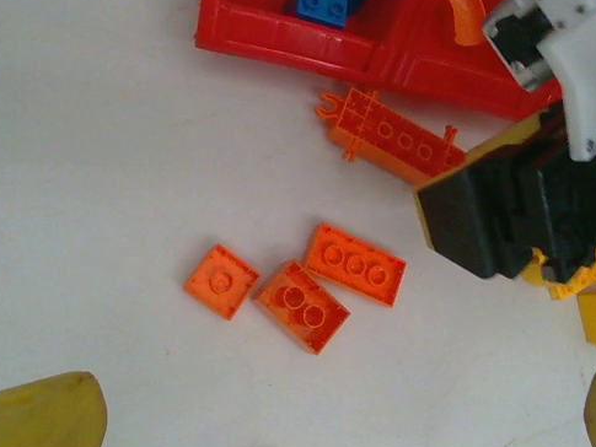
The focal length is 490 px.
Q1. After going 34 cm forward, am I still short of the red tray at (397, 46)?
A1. No

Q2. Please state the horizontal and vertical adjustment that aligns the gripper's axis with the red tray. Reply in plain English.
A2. Adjust 3.4 cm to the right and 3.8 cm up.

